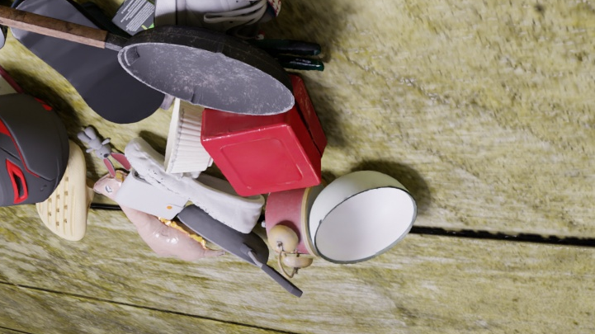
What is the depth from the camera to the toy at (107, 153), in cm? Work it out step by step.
Opposite edges: (83, 128), (127, 175)
True size across the line of sight ≈ 11.1 cm
Size in the image = √((127 − 83)² + (175 − 128)²) = 64 px
Focal length ≈ 760 px
Distance = focal length × true size ÷ size in the image = 760 × 11.1 ÷ 64 = 131.8 cm
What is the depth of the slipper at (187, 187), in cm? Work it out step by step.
Opposite edges: (124, 151), (259, 218)
True size across the line of sight ≈ 24.4 cm
Size in the image = √((259 − 124)² + (218 − 151)²) = 151 px
Distance = focal length × true size ÷ size in the image = 760 × 24.4 ÷ 151 = 122.8 cm
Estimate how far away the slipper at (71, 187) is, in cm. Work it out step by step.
Opposite edges: (83, 152), (45, 225)
True size across the line of sight ≈ 15.8 cm
Size in the image = √((83 − 45)² + (225 − 152)²) = 82 px
Distance = focal length × true size ÷ size in the image = 760 × 15.8 ÷ 82 = 146.4 cm
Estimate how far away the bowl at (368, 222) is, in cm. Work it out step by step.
Opposite edges: (307, 216), (415, 216)
True size across the line of sight ≈ 15.3 cm
Size in the image = 415 − 307 = 108 px
Distance = focal length × true size ÷ size in the image = 760 × 15.3 ÷ 108 = 107.7 cm
